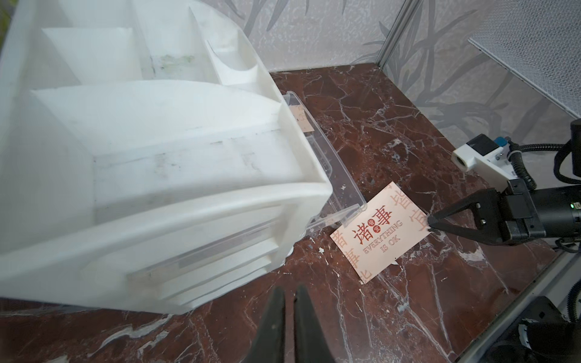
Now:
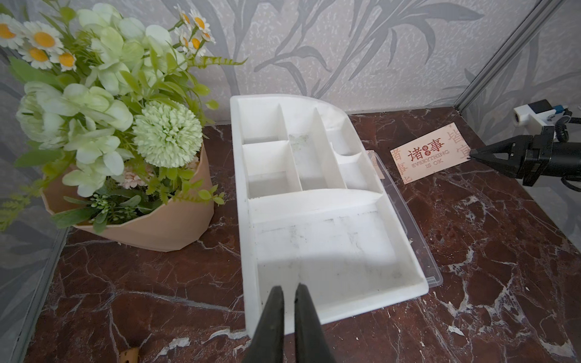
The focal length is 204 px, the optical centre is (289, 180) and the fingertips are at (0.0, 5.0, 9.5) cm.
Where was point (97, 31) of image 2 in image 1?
out of view
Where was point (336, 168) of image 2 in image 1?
[214, 71]
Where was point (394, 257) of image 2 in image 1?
[300, 172]
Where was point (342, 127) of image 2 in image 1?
[238, 48]
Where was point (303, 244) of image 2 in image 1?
[176, 172]
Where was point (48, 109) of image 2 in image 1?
out of view
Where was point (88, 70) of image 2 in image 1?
out of view
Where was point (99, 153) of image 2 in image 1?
out of view
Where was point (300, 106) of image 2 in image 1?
[168, 6]
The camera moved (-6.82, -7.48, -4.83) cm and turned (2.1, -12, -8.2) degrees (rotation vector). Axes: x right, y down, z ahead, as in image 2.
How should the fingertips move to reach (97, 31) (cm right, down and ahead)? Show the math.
Same point in image 1: out of view, so can't triangulate
Depth ≈ 17.6 cm
Right of the camera ≈ -16.6 cm
Down from the camera ≈ -12.1 cm
From the fingertips = (right, down, depth) − fingertips = (-16.6, -12.1, 17.6) − (0.0, 5.0, 9.5) = (-16.6, -17.1, 8.1) cm
Between the fingers? no
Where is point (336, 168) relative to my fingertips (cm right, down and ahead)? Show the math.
Same point in image 1: (214, 71)
Lens distortion: small
Without the rotation = (214, 71) rotated by (-2.1, 12, 8.2) degrees = (275, 79)
Shift in y = 79 − 168 = -89 px
Pixels from centre = 79 − 180 = -101 px
Depth = (focal length × move down − pixels from centre × move ahead) / shift = (204 × (-7.48) − (-101) × (-4.83)) / (-89) = (-1525.92 − 487.83) / (-89) = -2013.75 / (-89) = 22.6 cm
Right of the camera = (x − centre x) × depth / focal length = (336 − 289) × 22.6 / 204 = 5.2 cm
Down from the camera = (y − centre y) × depth / focal length = (168 − 180) × 22.6 / 204 = -1.3 cm
From the fingertips = (right, down, depth) − fingertips = (5.2, -1.3, 22.6) − (0.0, 5.0, 9.5) = (5.2, -6.3, 13.1) cm
Between the fingers? no
